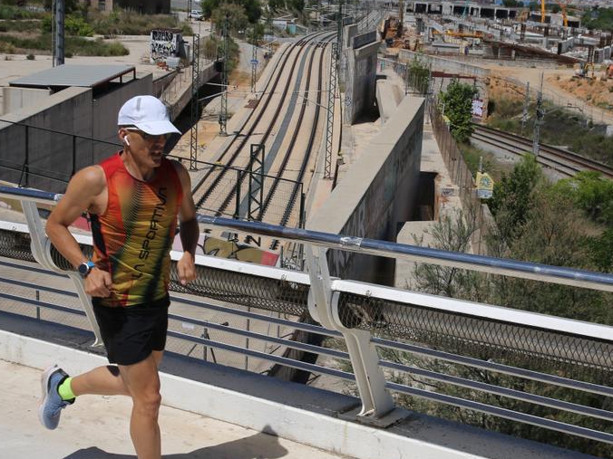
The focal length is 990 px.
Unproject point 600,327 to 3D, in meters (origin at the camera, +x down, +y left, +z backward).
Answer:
(0.36, -1.08, -3.54)

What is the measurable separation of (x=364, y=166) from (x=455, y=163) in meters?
14.8

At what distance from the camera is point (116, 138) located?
102 ft

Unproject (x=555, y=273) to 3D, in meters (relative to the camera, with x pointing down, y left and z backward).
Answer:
(0.16, -0.88, -3.44)

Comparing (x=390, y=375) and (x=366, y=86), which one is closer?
(x=390, y=375)

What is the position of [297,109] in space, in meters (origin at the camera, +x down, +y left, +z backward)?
(-6.65, 0.46, -55.01)

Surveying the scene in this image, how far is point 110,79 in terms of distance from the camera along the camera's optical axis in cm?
3152

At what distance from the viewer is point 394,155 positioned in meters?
21.8

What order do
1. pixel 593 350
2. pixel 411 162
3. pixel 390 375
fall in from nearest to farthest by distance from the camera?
pixel 593 350
pixel 390 375
pixel 411 162

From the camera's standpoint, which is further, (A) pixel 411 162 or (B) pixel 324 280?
(A) pixel 411 162

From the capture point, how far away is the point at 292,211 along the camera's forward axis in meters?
30.3

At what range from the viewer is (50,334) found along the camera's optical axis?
216 inches

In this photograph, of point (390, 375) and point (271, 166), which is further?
point (271, 166)

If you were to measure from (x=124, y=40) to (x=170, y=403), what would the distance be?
75.5m

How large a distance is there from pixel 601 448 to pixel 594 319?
4.76m

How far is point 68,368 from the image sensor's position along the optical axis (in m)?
5.22

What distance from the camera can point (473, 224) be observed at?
21.2m

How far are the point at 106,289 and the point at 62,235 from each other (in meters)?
0.27

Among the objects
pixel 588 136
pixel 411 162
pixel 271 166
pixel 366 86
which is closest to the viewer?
pixel 411 162

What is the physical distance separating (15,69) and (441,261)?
154 feet

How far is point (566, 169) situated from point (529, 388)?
5001cm

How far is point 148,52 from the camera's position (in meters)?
61.7

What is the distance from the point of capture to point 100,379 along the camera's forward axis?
13.3 feet
